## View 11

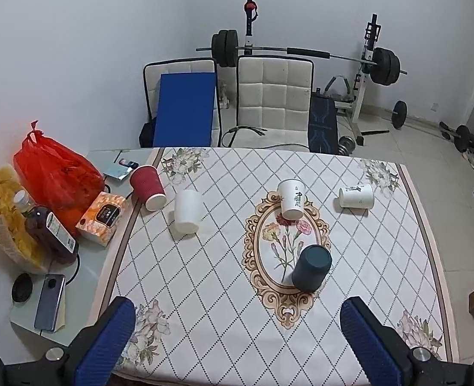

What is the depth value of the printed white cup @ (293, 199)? around 0.632 meters
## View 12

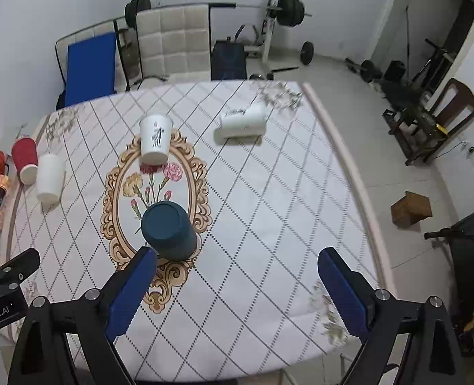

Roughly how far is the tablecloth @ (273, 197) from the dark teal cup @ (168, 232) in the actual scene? around 0.214 meters
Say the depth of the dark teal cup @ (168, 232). around 0.246 meters
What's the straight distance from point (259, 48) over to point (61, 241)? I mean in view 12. around 2.256 meters
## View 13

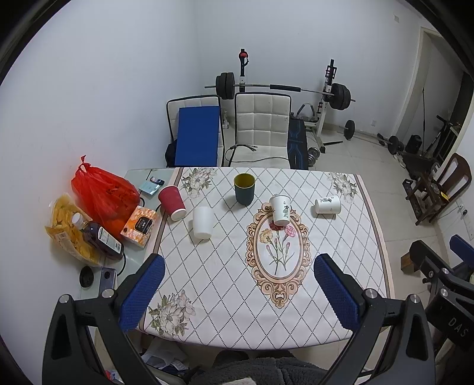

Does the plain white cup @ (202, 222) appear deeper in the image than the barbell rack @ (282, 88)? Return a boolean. false
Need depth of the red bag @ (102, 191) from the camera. around 0.508 meters
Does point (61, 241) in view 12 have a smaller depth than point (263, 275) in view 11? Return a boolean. true
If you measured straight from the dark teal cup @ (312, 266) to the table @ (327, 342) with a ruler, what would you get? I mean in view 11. around 0.167 meters
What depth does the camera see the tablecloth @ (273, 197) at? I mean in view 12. around 0.396 meters
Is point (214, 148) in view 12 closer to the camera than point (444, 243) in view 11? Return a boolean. true
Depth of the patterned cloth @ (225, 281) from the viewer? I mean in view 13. around 0.501 meters
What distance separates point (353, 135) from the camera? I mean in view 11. around 2.155 meters
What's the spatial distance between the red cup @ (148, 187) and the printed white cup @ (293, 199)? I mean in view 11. around 0.371 meters
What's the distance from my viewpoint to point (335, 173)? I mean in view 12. around 0.436 meters
